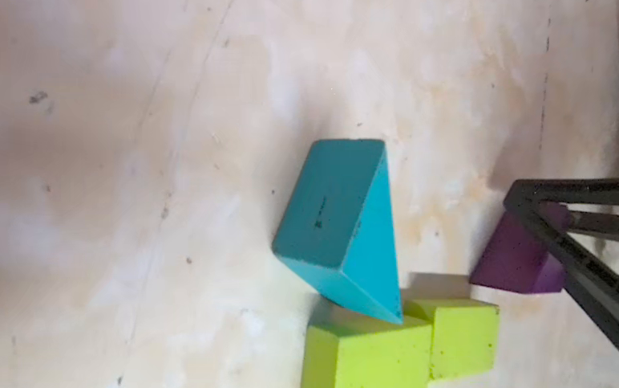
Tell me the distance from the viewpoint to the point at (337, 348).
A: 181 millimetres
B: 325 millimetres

A

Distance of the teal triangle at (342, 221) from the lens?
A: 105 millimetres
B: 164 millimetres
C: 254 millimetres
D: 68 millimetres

B

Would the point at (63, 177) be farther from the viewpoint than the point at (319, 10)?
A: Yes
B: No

B

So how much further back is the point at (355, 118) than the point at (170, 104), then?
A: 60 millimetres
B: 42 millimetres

A

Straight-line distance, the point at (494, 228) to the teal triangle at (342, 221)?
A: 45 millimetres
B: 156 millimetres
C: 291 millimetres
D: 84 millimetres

B

